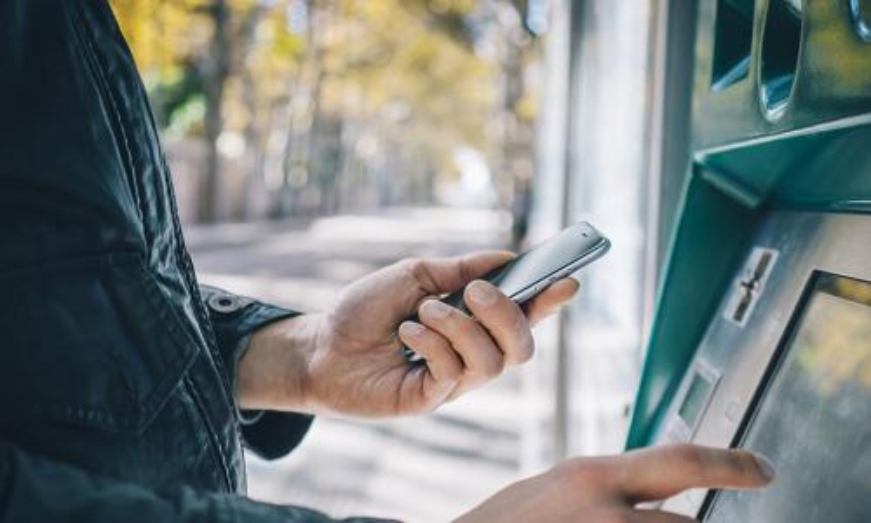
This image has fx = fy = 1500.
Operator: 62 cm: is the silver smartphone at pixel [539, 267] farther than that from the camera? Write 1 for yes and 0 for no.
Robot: 1
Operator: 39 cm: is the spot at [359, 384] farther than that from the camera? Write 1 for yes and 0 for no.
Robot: 1
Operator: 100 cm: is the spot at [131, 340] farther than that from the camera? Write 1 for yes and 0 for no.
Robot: 0
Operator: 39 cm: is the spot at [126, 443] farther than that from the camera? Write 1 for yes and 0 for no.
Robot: 1
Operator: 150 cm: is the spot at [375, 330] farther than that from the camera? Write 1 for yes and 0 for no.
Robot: 0
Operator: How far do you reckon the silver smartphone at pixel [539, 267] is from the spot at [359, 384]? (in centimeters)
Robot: 17.6
